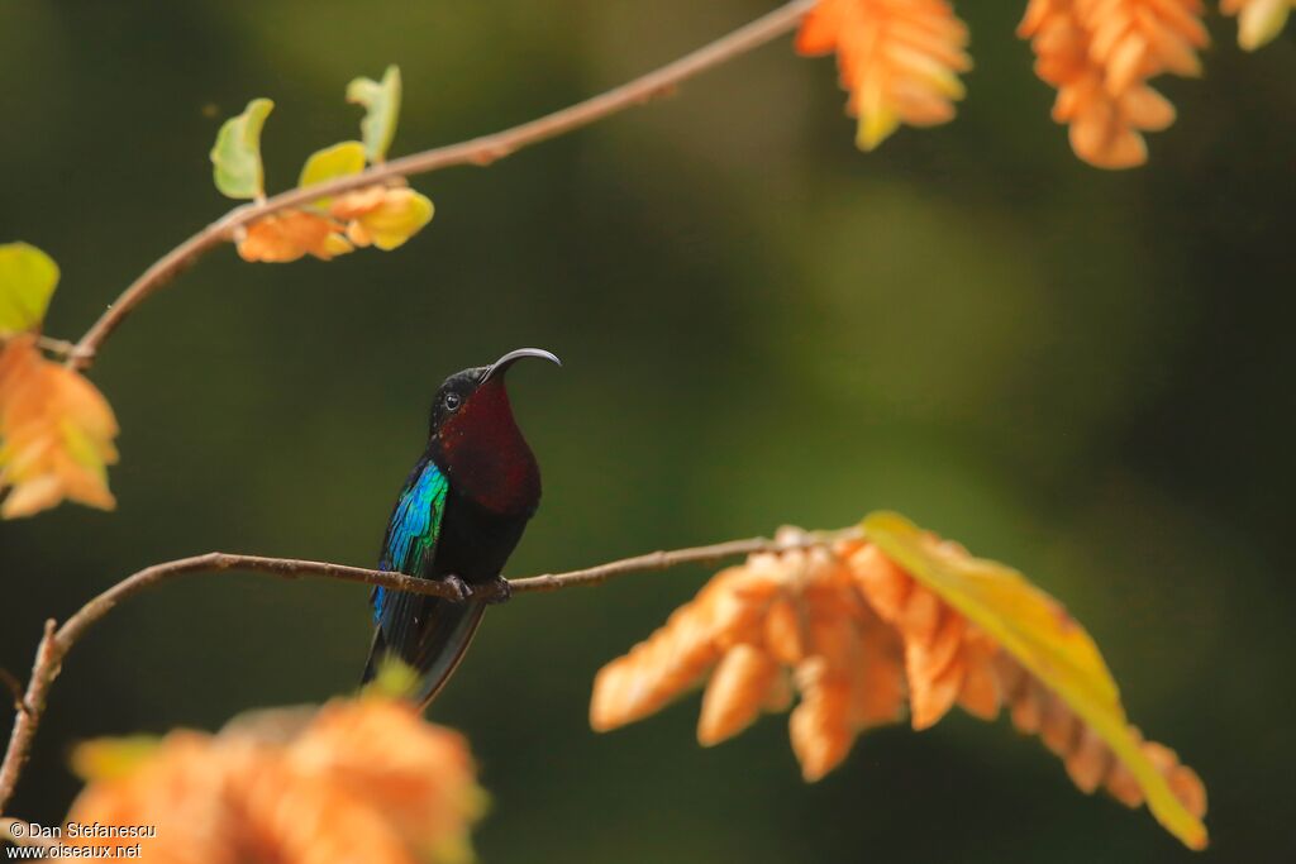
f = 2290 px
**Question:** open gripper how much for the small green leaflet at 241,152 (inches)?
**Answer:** About 0.6 inches, judging by the image.

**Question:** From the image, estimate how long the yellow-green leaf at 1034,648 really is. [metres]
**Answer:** It measures roughly 0.133 metres.

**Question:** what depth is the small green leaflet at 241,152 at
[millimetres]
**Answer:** Its depth is about 699 millimetres.

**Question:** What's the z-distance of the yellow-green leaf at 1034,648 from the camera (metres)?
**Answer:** It's 0.667 metres away.

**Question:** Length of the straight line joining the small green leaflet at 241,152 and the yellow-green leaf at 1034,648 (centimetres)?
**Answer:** Around 28.1 centimetres, point to point.

